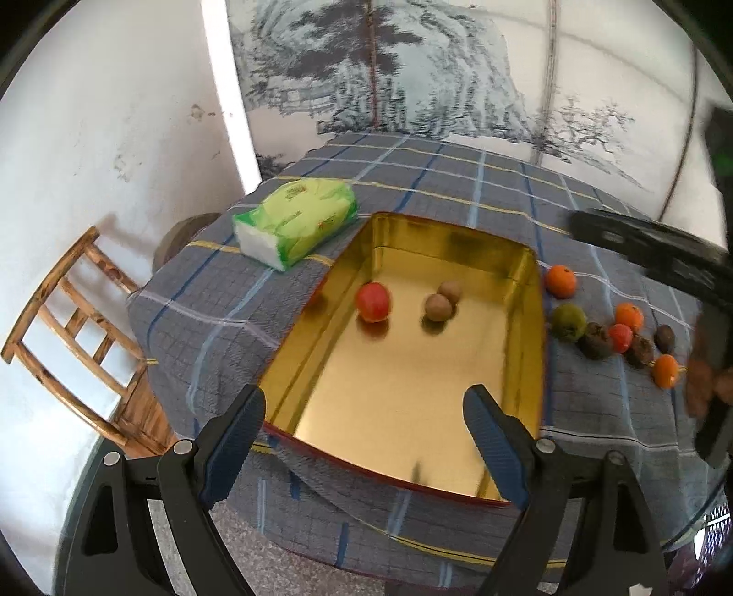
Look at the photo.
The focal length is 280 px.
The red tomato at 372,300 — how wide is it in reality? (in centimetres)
3.0
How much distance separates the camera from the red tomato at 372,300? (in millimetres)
234
